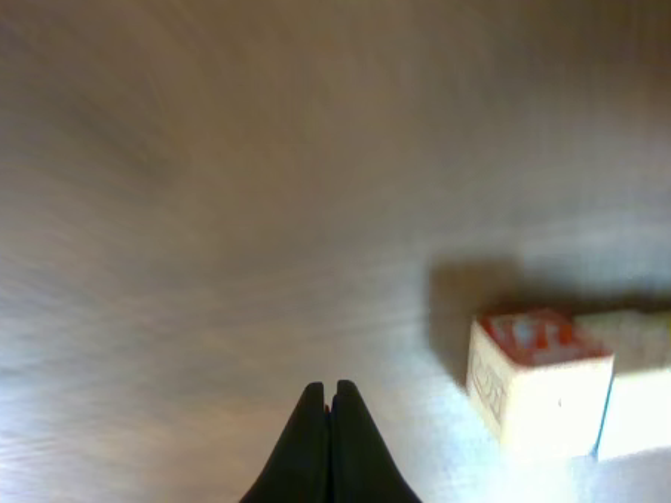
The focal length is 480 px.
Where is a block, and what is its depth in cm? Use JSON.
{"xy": [539, 368], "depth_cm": 13.1}
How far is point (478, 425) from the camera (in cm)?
17.3
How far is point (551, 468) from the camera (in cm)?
18.8
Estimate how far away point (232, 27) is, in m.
0.12
